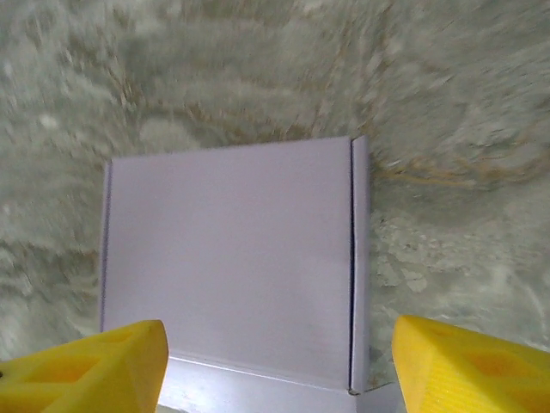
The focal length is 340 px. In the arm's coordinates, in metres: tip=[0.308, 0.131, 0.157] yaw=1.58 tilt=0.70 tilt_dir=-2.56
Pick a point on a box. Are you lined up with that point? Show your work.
Box: pixel (237, 244)
Going straight down, the gripper lands at: (354, 292)
Offset right in the picture ≈ -0.072 m
Offset up in the picture ≈ 0.028 m
Picture right, in the arm's axes = (cos(yaw), sin(yaw)) = (cos(1.58), sin(1.58)) = (-0.009, 1.000)
Picture up, in the arm's axes = (-sin(yaw), cos(yaw)) = (-1.000, -0.009)
Move = offset right * picture right + offset up * picture up = -0.072 * (-0.009, 1.000) + 0.028 * (-1.000, -0.009) = (-0.027, -0.072) m
Goal = tip + move = (0.308, 0.131) + (-0.027, -0.072) = (0.281, 0.059) m
Distance to move = sqrt((-0.027)^2 + (-0.072)^2) = 0.077 m
Lined up (within 0.02 m)? 0.077 >= 0.02, so no
